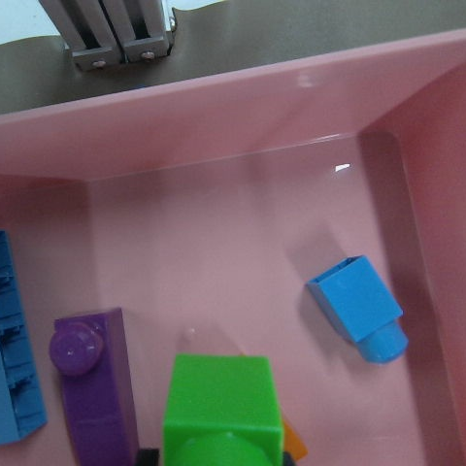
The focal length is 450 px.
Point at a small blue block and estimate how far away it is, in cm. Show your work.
Position in the image: (351, 293)
Edge pixels: (336, 330), (390, 295)
Span in pixels = √((390 − 336)² + (330 − 295)²) = 64 px
Physical span ≈ 3.7 cm
Distance = focal length × physical span ÷ span in pixels = 450 × 3.7 ÷ 64 = 26.0 cm
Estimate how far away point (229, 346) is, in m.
0.284
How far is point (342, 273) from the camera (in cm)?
25.1
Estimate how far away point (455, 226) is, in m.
0.244
